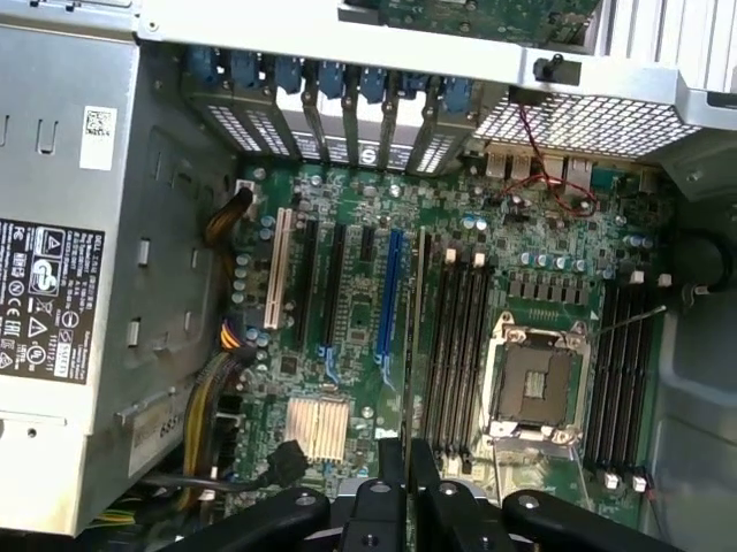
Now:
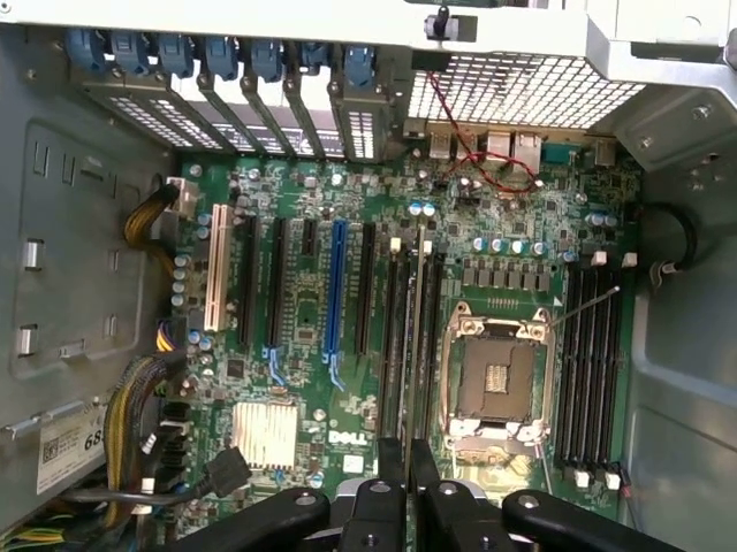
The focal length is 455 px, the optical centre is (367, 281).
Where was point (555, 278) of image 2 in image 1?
[593, 294]
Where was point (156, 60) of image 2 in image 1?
[264, 76]
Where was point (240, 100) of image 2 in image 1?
[332, 114]
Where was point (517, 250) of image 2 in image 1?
[561, 265]
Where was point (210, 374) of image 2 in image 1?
[264, 369]
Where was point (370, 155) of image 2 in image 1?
[430, 170]
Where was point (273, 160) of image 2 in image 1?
[334, 168]
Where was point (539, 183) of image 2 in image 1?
[585, 205]
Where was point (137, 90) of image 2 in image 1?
[243, 102]
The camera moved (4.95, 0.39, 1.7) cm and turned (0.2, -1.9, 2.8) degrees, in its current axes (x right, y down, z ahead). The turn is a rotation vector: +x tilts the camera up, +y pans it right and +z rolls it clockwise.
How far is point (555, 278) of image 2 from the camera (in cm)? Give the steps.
Same point in image 1: (593, 294)
Lens distortion: small
With the camera's turn undone = (593, 294) rotated by (-0.2, 1.9, -2.8) degrees = (613, 284)
Parallax in x = 613 − 555 = 58 px
Pixels from centre = 613 − 367 = 246 px
Depth = (focal length × move right − pixels from centre × move ahead) ÷ parallax = (455 × 4.95 − 246 × 1.7) ÷ 58 = (2252.25 − 418.2) ÷ 58 = 1834.05 ÷ 58 = 31.6 cm
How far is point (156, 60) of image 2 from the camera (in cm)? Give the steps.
Same point in image 1: (264, 76)
Lens distortion: small
With the camera's turn undone = (264, 76) rotated by (-0.2, 1.9, -2.8) degrees = (270, 84)
Parallax in x = 270 − 156 = 114 px
Pixels from centre = 270 − 367 = -97 px
Depth = (focal length × move right − pixels from centre × move ahead) ÷ parallax = (455 × 4.95 − (-97) × 1.7) ÷ 114 = (2252.25 − (-164.9)) ÷ 114 = 2417.15 ÷ 114 = 21.2 cm
